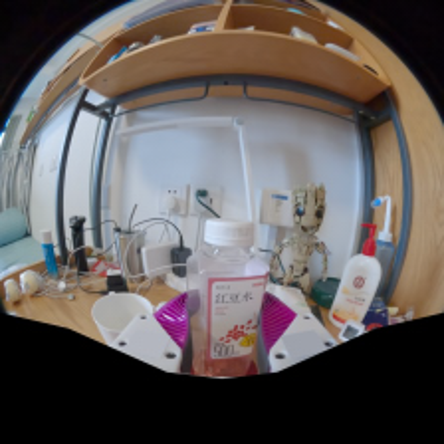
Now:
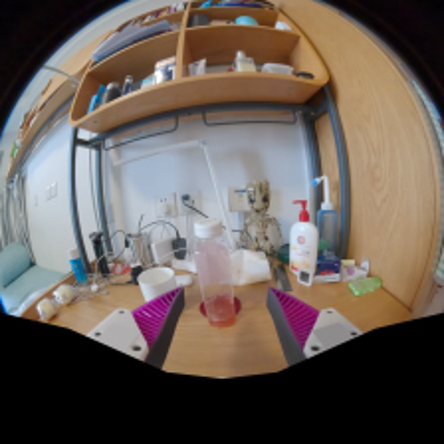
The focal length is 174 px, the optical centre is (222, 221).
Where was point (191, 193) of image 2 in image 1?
[210, 188]
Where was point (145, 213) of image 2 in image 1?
[147, 204]
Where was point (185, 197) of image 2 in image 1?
[201, 192]
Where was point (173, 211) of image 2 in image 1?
[182, 208]
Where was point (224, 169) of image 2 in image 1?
[261, 165]
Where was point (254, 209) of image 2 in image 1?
[301, 225]
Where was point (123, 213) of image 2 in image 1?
[121, 199]
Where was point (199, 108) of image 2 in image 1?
[239, 77]
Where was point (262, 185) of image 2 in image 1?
[318, 192]
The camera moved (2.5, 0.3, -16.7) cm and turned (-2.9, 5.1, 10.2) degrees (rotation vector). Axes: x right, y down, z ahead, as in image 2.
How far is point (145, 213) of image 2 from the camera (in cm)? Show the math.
Match in image 1: (147, 204)
Lens distortion: too large to triangulate
Estimated depth: about 61.6 cm
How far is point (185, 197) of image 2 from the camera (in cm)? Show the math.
Match in image 1: (201, 192)
Lens distortion: small
With the camera's turn undone = (201, 192) rotated by (2.9, -5.1, -10.2) degrees = (179, 188)
Shift in y = 188 - 197 = -9 px, too small to triangulate
Estimated depth: about 59.2 cm
